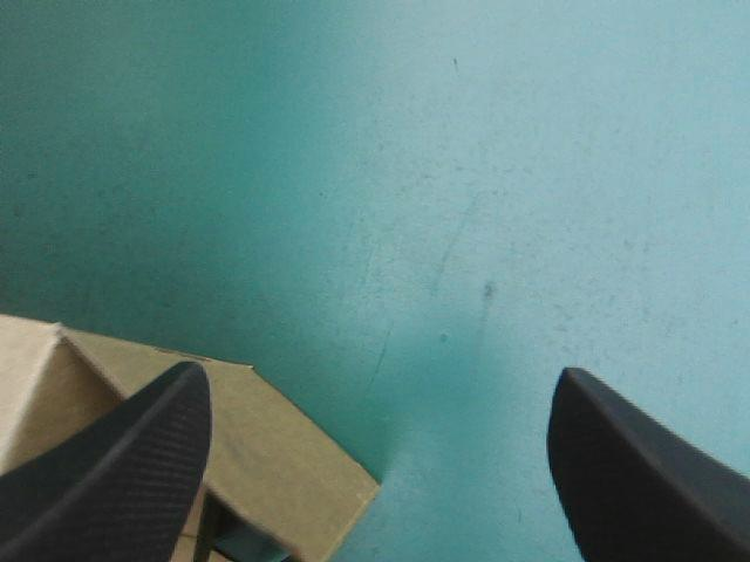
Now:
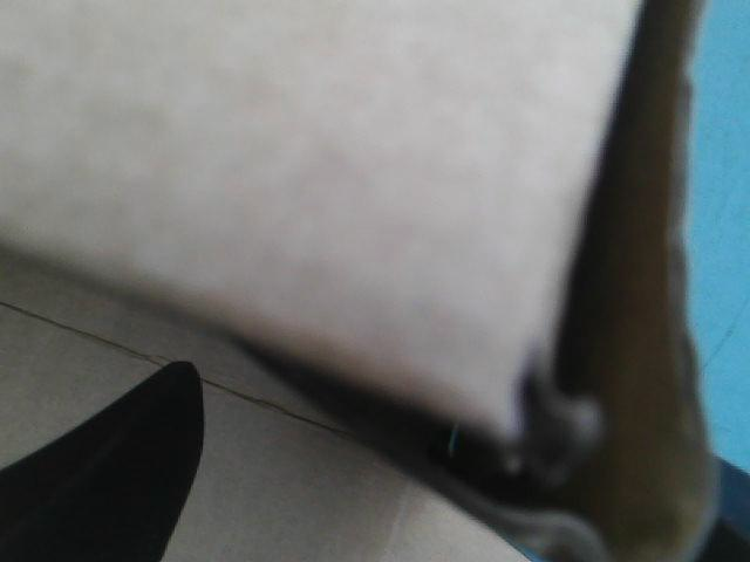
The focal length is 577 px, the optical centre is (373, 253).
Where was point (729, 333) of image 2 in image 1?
[382, 352]
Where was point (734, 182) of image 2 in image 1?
[370, 250]
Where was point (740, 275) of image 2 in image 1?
[383, 313]
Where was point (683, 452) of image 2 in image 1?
on the gripper
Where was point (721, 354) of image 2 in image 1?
[380, 367]
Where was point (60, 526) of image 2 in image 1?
on the gripper
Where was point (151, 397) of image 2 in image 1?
on the gripper
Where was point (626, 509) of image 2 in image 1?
on the gripper
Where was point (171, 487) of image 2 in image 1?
on the gripper
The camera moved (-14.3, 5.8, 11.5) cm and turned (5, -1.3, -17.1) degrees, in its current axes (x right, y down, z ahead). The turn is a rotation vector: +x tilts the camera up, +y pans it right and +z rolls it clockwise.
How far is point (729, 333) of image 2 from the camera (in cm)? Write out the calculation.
Same point in image 1: (382, 352)
Lens distortion: small
Without the rotation = (382, 352) rotated by (-5, 1.3, 17.1) degrees = (358, 404)
Shift in x = 358 - 729 = -371 px
Pixels from centre = 358 - 373 = -15 px
Depth = (focal length * move right - pixels from centre * move ahead) / shift = (577 * (-14.3) - (-15) * 11.5) / (-371) = (-8251.1 - (-172.5)) / (-371) = -8078.6 / (-371) = 21.8 cm
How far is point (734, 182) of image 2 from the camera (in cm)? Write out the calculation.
Same point in image 1: (370, 250)
Lens distortion: small
Without the rotation = (370, 250) rotated by (-5, 1.3, 17.1) degrees = (376, 301)
Shift in x = 376 - 734 = -358 px
Pixels from centre = 376 - 373 = 3 px
Depth = (focal length * move right - pixels from centre * move ahead) / shift = (577 * (-14.3) - 3 * 11.5) / (-358) = (-8251.1 - 34.5) / (-358) = -8285.6 / (-358) = 23.1 cm
